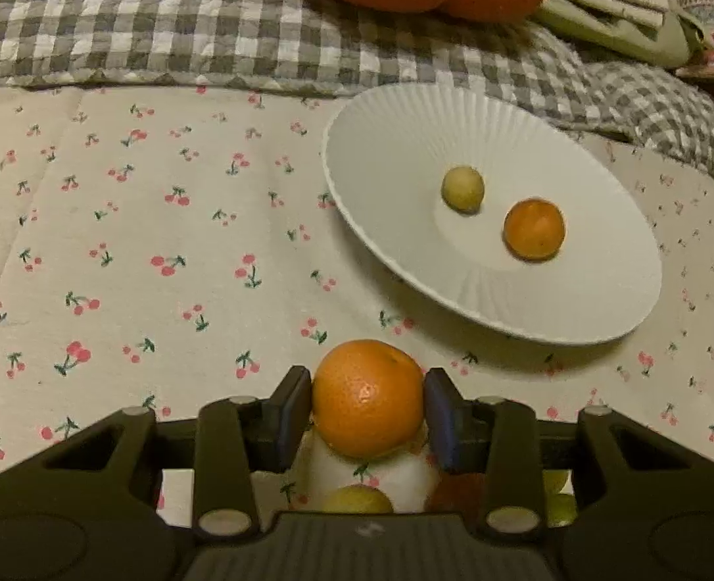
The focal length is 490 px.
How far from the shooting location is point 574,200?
0.31m

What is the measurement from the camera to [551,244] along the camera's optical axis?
266 millimetres

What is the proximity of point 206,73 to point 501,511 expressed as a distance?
0.33 m

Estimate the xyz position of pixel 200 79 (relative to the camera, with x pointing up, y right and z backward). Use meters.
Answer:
(0.145, -0.109, -0.305)

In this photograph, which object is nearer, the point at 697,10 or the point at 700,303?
the point at 700,303

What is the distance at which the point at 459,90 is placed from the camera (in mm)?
322

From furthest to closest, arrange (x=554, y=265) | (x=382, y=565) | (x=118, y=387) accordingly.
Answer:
1. (x=554, y=265)
2. (x=118, y=387)
3. (x=382, y=565)

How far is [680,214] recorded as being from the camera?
37.8 cm

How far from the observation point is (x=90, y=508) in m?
0.06

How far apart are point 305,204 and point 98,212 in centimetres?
11.5

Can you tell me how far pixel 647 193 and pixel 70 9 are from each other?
0.50 m

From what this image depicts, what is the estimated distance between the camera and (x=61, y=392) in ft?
0.57

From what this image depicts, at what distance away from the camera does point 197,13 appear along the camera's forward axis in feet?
0.98

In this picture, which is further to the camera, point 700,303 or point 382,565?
point 700,303

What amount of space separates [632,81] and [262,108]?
0.45m

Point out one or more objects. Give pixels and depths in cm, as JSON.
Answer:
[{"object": "orange", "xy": [369, 398], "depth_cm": 15.2}, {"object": "plate", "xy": [572, 308], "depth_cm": 23.8}, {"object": "quilted cotton cloth", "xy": [47, 249], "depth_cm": 21.1}]

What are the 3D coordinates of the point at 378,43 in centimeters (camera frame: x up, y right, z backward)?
(18.9, 1.6, -34.4)

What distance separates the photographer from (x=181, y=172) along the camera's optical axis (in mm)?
262
